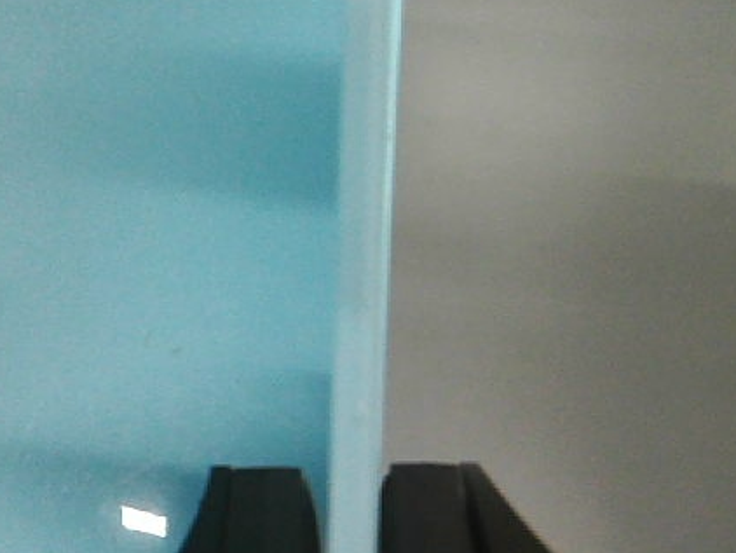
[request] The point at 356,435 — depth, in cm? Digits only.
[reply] 10.9
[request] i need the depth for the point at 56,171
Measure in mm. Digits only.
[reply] 206
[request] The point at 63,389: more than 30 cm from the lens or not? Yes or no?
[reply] No
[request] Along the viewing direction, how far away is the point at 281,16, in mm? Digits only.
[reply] 221
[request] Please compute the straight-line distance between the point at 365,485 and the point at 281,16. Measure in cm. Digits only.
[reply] 14.9
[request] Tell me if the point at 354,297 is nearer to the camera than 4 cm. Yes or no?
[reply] No
